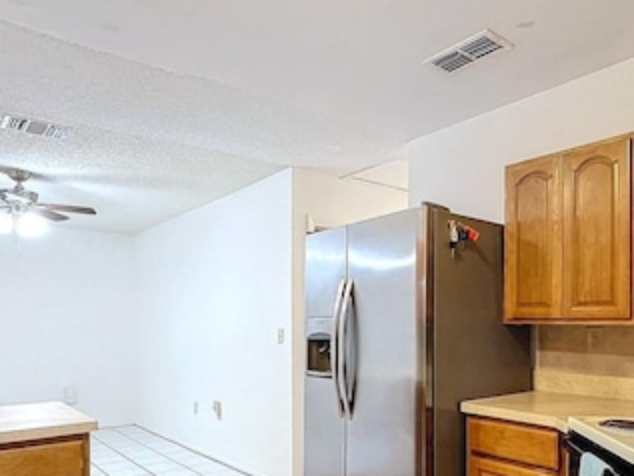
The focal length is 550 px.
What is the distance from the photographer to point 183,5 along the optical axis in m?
2.17

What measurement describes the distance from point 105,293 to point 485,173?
5080 millimetres

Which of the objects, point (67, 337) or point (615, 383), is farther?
point (67, 337)

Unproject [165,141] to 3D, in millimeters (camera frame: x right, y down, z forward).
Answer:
(-949, -580, 3661)

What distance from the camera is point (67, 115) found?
324 cm

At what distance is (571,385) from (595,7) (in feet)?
5.35

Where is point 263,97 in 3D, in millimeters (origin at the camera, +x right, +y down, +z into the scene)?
(-267, -696, 2973)

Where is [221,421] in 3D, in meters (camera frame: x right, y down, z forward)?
(-0.86, 1.68, 4.85)

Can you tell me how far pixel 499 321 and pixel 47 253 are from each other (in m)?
5.42

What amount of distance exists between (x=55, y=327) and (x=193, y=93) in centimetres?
444

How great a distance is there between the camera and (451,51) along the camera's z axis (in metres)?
2.47

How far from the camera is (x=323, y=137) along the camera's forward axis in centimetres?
356

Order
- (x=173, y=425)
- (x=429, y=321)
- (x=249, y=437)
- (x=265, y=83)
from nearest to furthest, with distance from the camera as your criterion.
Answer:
1. (x=429, y=321)
2. (x=265, y=83)
3. (x=249, y=437)
4. (x=173, y=425)

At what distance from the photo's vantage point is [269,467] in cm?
414

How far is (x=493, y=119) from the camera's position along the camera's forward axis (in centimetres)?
311

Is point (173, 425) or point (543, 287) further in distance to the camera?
point (173, 425)

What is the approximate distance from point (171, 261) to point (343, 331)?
376 cm

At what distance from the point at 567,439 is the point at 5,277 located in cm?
600

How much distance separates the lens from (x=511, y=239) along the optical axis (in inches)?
103

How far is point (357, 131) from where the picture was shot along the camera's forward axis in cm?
345

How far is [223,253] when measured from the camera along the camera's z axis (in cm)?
508

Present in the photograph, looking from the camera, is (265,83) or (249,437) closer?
(265,83)

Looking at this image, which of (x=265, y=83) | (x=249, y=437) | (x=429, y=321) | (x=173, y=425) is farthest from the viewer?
(x=173, y=425)
